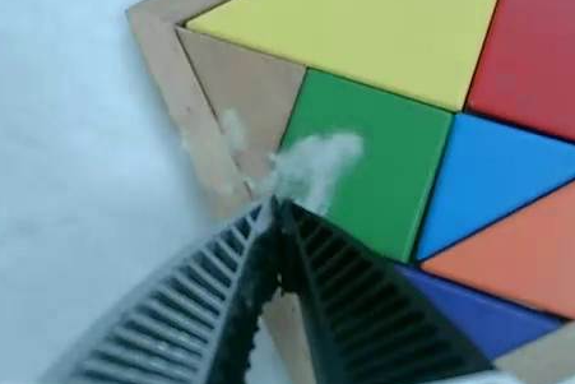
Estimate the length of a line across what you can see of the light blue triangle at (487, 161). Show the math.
Physical size ≈ 2.3 cm
Edge pixels: (463, 115), (513, 209)
Size in the image = √((513 - 463)² + (209 - 115)²) = 106 px
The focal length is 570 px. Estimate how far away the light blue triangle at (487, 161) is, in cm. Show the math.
Distance from the camera = focal length · physical size / size in the image = 570 · 2.3 / 106 = 12.4 cm
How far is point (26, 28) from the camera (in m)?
0.154
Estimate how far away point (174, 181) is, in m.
0.142
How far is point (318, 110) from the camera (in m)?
0.135
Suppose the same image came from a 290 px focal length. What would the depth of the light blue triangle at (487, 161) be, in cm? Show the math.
Distance from the camera = focal length · physical size / size in the image = 290 · 2.3 / 106 = 6.3 cm
